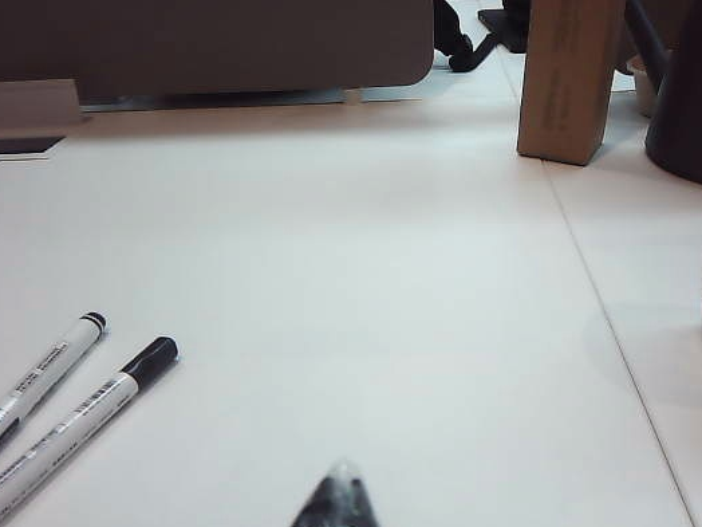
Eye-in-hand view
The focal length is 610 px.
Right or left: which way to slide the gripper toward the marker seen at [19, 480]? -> My answer: left.
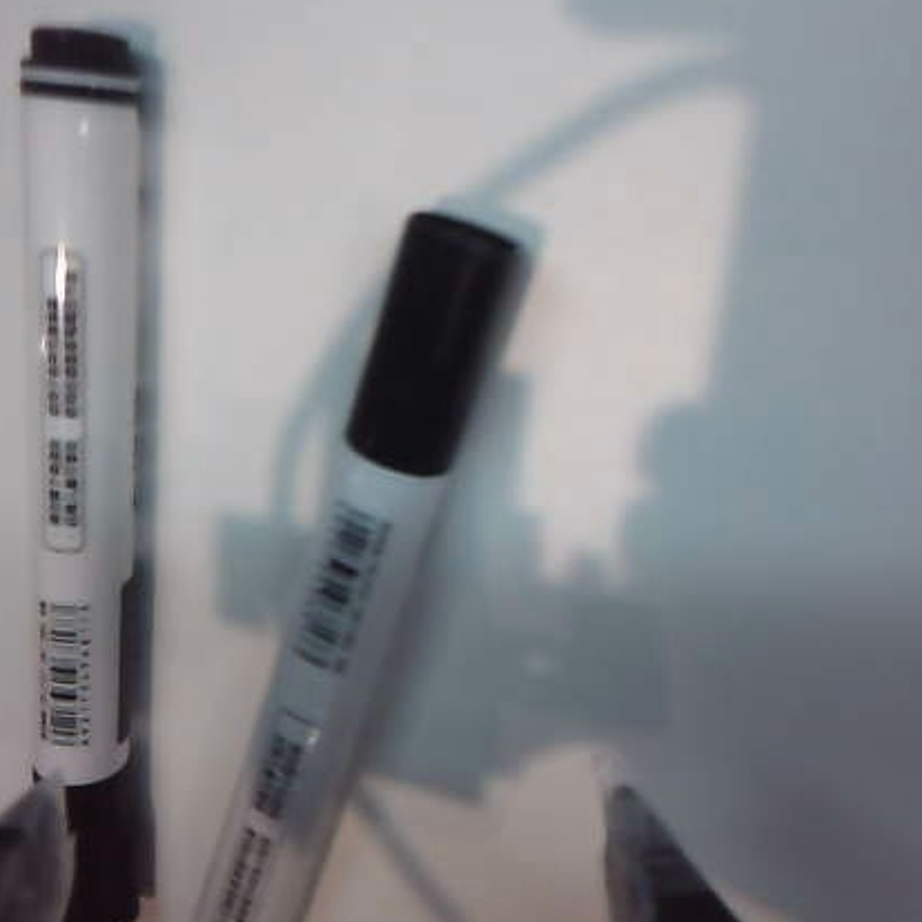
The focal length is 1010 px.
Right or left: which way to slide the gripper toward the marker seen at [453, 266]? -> My answer: right.
